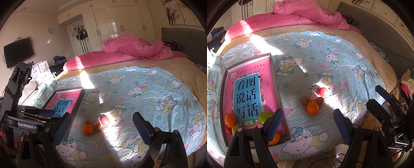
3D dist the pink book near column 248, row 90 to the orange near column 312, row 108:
21.2cm.
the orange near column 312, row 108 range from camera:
20.7cm.
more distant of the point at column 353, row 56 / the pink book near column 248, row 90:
The point at column 353, row 56.
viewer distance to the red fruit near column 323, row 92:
24.5cm.
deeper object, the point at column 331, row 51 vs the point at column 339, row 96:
The point at column 331, row 51.
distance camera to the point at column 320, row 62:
33.0cm.
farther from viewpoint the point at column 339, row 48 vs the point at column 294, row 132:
The point at column 339, row 48.
